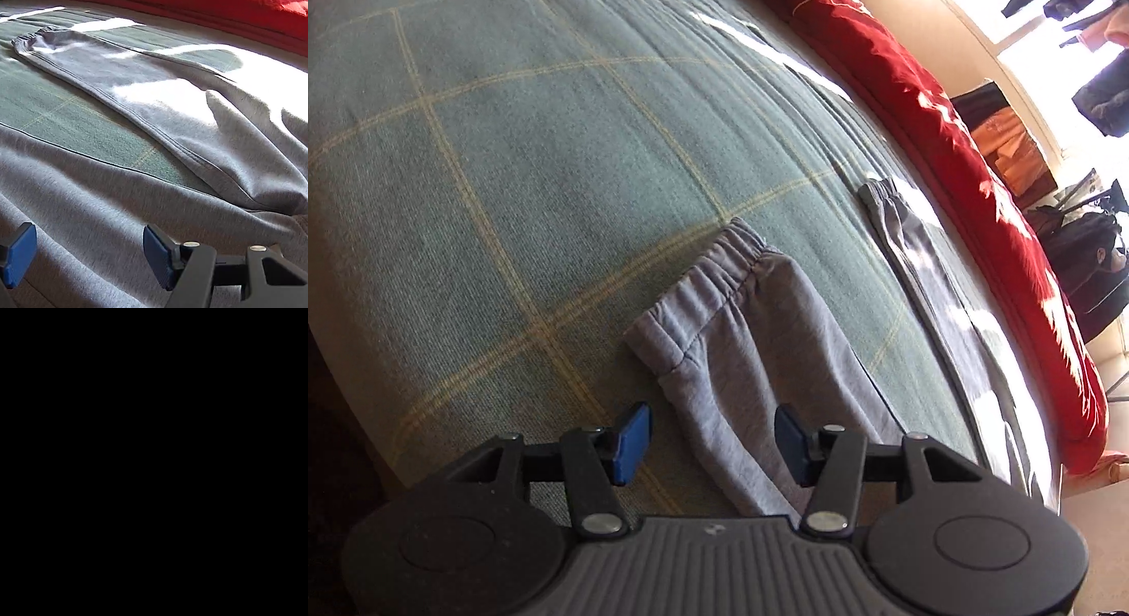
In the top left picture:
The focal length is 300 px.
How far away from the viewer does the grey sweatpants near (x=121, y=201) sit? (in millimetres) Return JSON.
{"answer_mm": 296}
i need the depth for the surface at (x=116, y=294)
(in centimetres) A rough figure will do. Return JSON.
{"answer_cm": 22}
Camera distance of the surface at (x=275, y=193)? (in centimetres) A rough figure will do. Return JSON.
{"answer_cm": 27}
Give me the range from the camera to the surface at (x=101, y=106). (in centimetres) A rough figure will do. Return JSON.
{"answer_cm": 43}
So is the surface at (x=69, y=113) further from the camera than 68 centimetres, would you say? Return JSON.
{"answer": false}
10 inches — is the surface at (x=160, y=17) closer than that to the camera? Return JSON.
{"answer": false}
